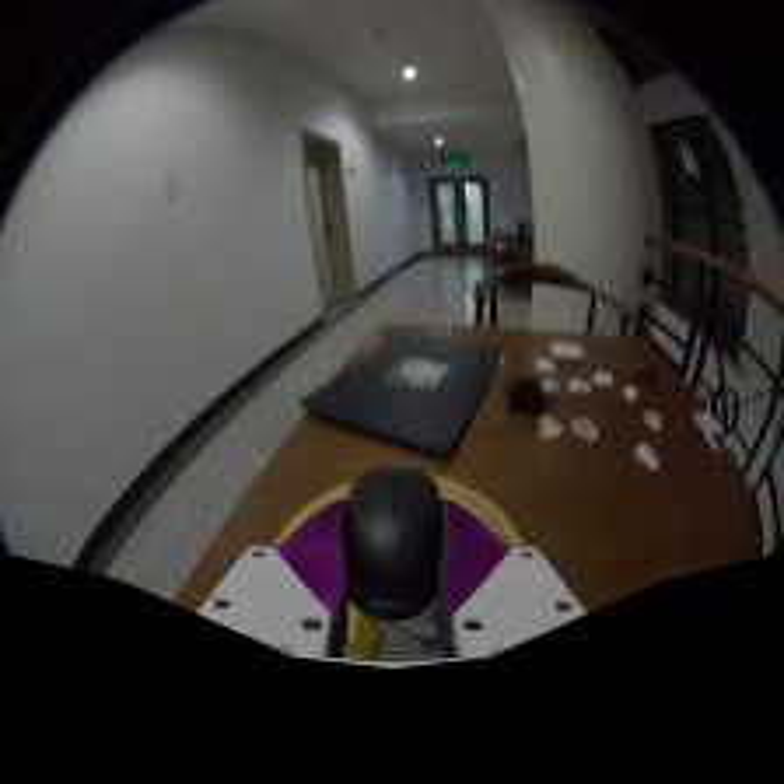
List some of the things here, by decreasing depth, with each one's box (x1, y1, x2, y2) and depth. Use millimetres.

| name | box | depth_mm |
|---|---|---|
| wooden chair | [472, 262, 634, 340] | 1153 |
| small white object | [550, 340, 584, 360] | 509 |
| small white object | [536, 357, 556, 374] | 503 |
| black laptop | [301, 336, 504, 458] | 435 |
| small black box | [508, 378, 550, 413] | 381 |
| small white object | [200, 546, 332, 658] | 69 |
| small white object | [455, 546, 584, 658] | 68 |

